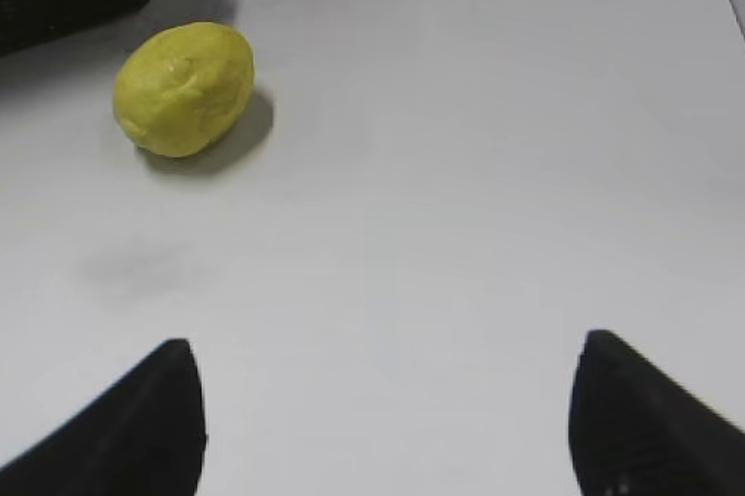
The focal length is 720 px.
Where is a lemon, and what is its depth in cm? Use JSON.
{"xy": [184, 87], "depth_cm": 40.3}
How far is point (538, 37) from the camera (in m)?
0.51
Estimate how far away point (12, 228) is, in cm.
41.2
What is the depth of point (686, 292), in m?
0.39
